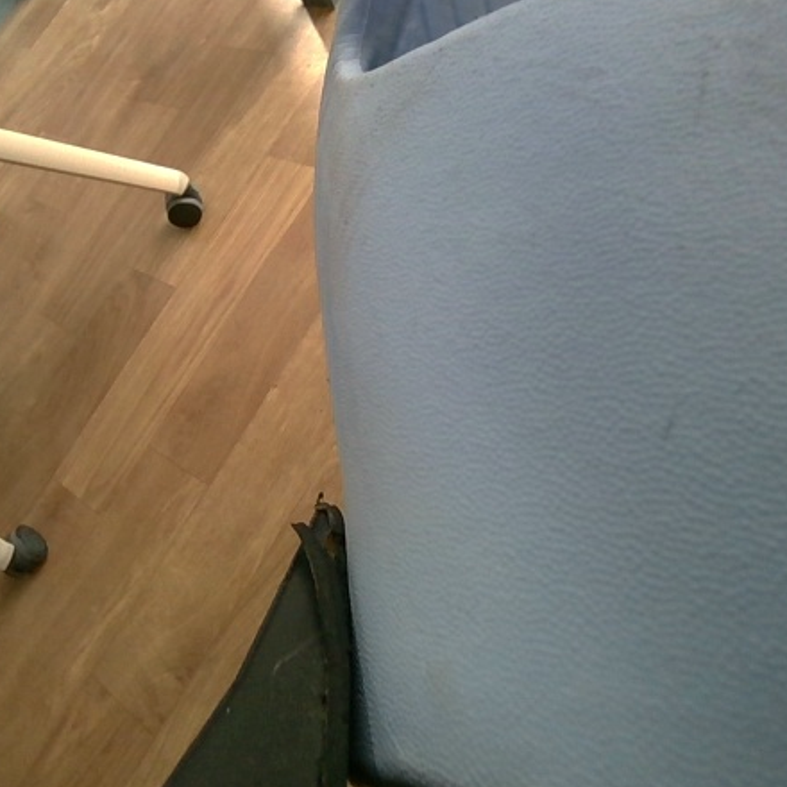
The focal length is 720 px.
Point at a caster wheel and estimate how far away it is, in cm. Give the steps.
Location: (31, 550)
Edge pixels: (25, 572), (30, 528)
Size in pixels = sqrt((30 - 25)**2 + (572 - 528)**2) = 44 px
True size ~ 4.7 cm
Depth = focal length * true size / size in pixels = 720 * 4.7 / 44 = 76.9 cm
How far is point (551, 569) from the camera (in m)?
0.062
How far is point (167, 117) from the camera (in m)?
1.043
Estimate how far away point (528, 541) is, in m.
0.063
